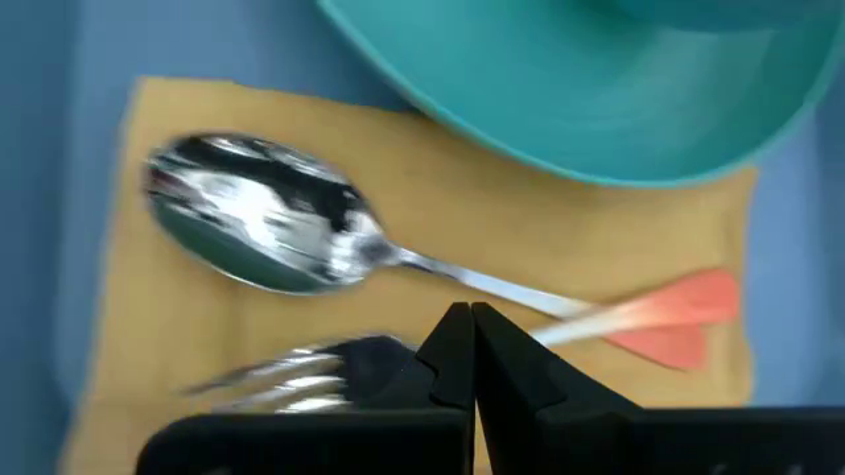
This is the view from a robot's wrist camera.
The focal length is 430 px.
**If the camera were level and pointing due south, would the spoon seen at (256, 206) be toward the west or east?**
east

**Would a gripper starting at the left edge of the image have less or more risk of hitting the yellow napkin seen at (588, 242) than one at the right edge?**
less

